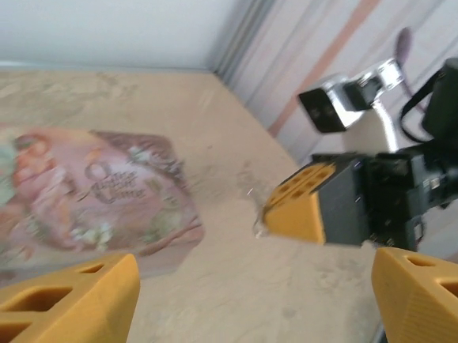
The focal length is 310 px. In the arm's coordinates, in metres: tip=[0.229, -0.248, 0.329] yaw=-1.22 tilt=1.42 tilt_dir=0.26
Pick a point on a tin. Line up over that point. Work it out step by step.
Tin: at (87, 193)
Spot straight below the gripper: below the picture
Offset right in the picture ≈ -0.083 m
Offset up in the picture ≈ 0.189 m
Picture right, in the arm's axes = (cos(yaw), sin(yaw)) = (cos(-1.22), sin(-1.22)) = (0.344, -0.939)
Picture up, in the arm's axes = (-sin(yaw), cos(yaw)) = (0.939, 0.344)
Move = offset right × picture right + offset up × picture up = -0.083 × (0.344, -0.939) + 0.189 × (0.939, 0.344) = (0.149, 0.143) m
New position = tip + move = (0.229, -0.248) + (0.149, 0.143) = (0.378, -0.105) m
Distance to move = √(0.149² + 0.143²) = 0.207 m
Lined up already (within 0.02 m)? 0.207 ≥ 0.02, so no
